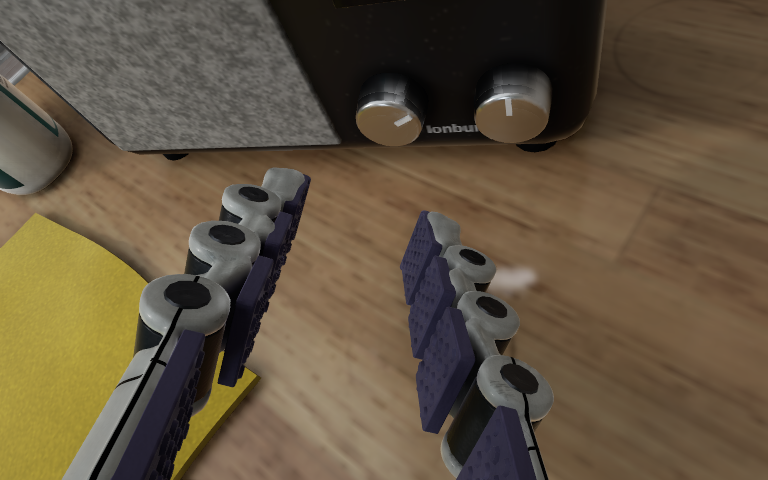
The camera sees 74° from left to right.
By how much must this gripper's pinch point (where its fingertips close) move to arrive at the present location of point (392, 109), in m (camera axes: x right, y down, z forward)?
(0.012, -0.052, 0.041)

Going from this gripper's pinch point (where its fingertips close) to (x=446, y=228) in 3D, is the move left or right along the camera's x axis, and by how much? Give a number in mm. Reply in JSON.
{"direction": "right", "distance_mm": 27}

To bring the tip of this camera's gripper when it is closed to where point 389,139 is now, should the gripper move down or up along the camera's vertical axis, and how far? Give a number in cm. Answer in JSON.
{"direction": "up", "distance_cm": 4.4}

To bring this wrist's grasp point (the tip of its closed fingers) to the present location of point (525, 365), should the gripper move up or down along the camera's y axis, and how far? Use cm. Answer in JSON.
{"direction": "down", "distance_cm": 2.2}

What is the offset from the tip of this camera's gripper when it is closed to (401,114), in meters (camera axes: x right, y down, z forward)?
(0.015, -0.050, 0.043)

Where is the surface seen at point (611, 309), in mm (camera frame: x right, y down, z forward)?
(88, 27, 199)

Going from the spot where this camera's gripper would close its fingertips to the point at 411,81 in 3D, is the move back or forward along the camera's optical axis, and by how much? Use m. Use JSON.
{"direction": "forward", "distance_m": 0.045}

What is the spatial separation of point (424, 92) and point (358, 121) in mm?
28

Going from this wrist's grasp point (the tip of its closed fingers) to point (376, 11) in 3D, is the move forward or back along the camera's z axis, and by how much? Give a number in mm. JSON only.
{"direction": "forward", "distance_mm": 23}

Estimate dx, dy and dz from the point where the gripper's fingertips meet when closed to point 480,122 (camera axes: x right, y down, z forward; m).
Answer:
(0.044, -0.046, 0.039)

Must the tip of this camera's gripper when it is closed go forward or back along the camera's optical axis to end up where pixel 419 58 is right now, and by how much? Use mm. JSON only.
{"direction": "forward", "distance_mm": 38}

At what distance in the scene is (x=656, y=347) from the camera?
188 mm

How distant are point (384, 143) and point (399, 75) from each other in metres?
0.028

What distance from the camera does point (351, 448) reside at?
20.0 centimetres

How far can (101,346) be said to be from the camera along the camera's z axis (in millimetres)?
250

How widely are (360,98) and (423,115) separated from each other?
0.025 m

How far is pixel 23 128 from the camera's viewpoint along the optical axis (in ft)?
0.989

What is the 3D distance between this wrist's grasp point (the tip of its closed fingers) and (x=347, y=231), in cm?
10.2

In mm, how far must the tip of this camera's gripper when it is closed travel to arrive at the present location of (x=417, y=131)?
71

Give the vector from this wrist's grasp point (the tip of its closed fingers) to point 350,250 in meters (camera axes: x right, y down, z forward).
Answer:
(-0.008, 0.002, 0.095)
